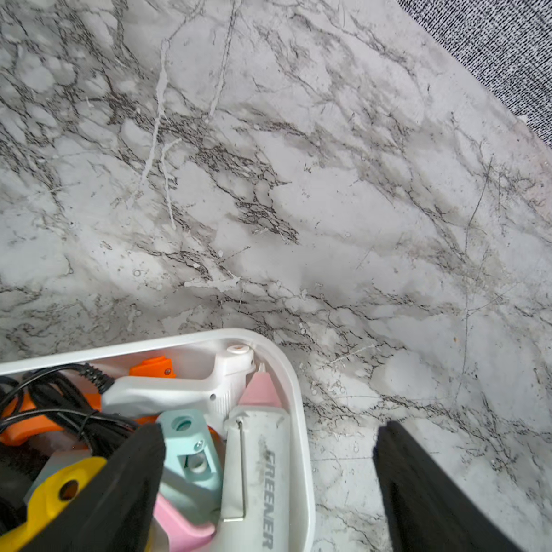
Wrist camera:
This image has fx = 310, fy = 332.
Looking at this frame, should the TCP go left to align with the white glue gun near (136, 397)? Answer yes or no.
Yes

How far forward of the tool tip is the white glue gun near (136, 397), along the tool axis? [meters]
0.080

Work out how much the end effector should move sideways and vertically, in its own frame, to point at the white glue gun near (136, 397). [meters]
0.088 to the left and 0.071 down

